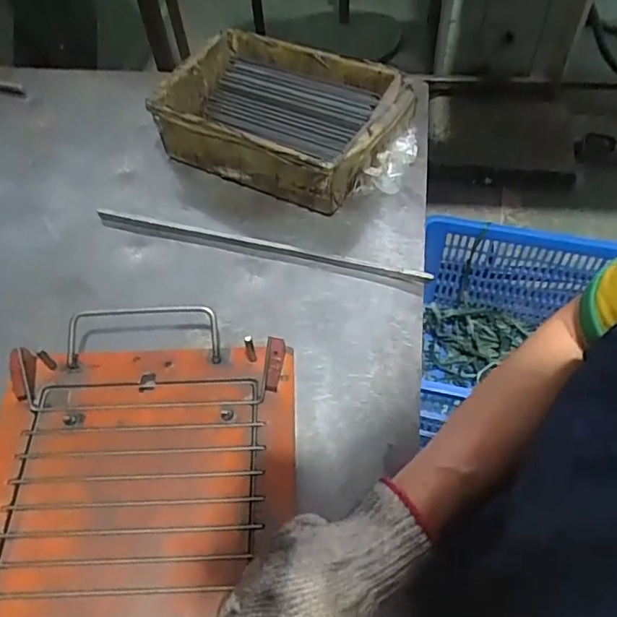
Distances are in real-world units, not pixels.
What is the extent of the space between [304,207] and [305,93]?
16.3 cm

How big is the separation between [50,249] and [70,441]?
23.1 cm

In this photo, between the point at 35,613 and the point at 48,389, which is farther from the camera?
the point at 48,389

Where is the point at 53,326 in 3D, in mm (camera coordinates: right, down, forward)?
(-246, 18, 532)

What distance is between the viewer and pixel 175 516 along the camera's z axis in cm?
41.6

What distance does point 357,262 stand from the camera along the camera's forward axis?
0.555 metres

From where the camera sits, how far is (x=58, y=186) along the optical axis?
2.169 feet

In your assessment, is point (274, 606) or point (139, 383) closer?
point (274, 606)

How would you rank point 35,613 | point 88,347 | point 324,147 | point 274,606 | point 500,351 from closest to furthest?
1. point 274,606
2. point 35,613
3. point 88,347
4. point 324,147
5. point 500,351

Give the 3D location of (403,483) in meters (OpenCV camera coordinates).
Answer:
(0.063, 0.117, 0.369)

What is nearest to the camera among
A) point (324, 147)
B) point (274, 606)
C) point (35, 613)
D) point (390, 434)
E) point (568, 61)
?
point (274, 606)

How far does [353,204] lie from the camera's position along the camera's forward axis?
60.8cm

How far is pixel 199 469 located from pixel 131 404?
86mm

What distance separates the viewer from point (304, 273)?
0.560 meters

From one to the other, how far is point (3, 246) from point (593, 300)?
566mm

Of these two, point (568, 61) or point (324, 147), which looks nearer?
point (324, 147)

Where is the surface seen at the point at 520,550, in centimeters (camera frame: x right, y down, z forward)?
(11.7, 13.3, 30.4)

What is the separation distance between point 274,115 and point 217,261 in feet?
0.708

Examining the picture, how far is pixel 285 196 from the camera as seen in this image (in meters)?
0.613

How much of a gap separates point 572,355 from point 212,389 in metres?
0.281

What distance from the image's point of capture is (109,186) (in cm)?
64.9

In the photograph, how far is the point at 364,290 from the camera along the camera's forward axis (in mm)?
545

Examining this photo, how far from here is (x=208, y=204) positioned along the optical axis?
63.0cm
